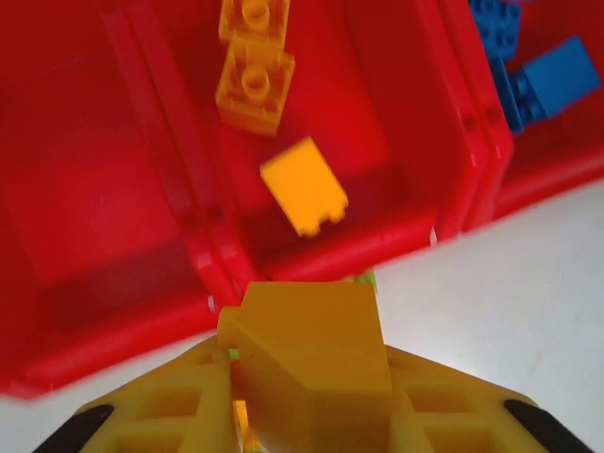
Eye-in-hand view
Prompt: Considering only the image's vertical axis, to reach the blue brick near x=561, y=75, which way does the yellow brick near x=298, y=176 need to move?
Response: Up

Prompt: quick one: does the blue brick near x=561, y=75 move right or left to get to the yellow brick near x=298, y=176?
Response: Left

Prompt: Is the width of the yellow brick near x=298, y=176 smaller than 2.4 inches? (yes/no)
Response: Yes

